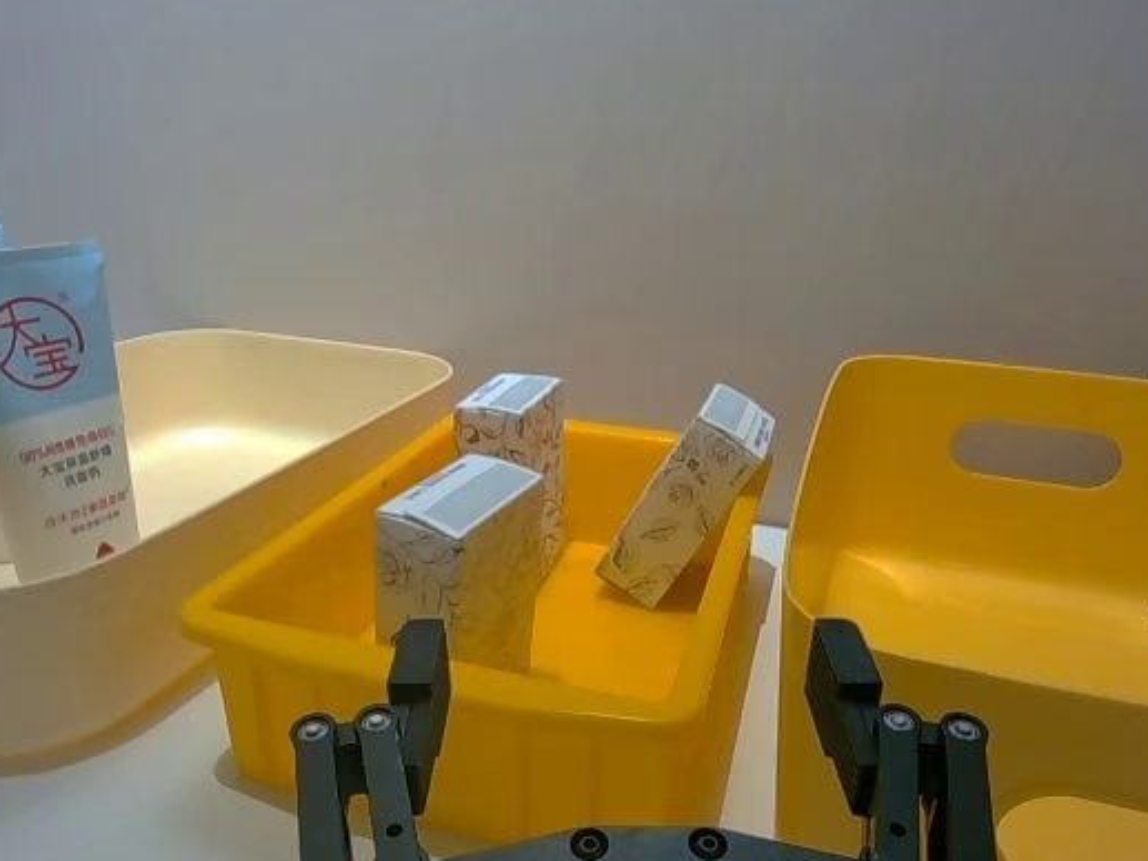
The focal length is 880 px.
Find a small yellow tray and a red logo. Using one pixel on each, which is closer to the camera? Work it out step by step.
Small yellow tray: at (613, 733), depth ~ 24.5 cm
Red logo: at (36, 349), depth ~ 35.8 cm
Depths: 24.5 < 35.8
Closer: small yellow tray
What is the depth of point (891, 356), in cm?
44.9
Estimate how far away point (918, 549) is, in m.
0.474
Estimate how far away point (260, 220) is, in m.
0.593
